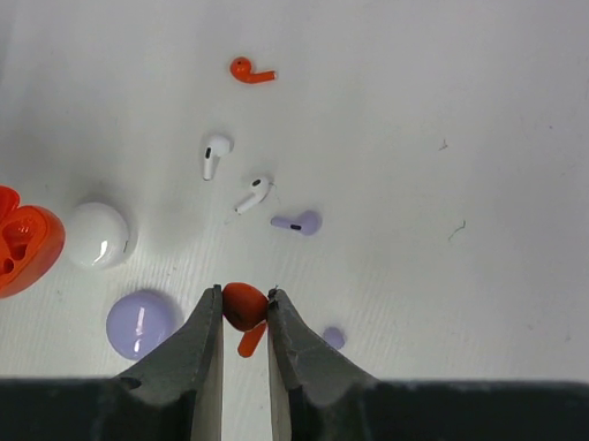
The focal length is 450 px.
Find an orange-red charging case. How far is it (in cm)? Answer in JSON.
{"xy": [6, 244], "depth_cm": 18.9}
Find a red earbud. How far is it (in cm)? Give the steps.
Pixel: (242, 69)
Edges: (232, 64), (267, 81)
Size in the image = √((267 - 232)² + (81 - 64)²) = 39 px
Real size ≈ 2.7 cm
Distance from the camera = focal length · real size / size in the image = 450 · 2.7 / 39 = 31.2 cm
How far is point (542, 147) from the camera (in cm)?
30.4
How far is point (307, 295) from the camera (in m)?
0.323
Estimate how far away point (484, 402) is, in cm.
3.3
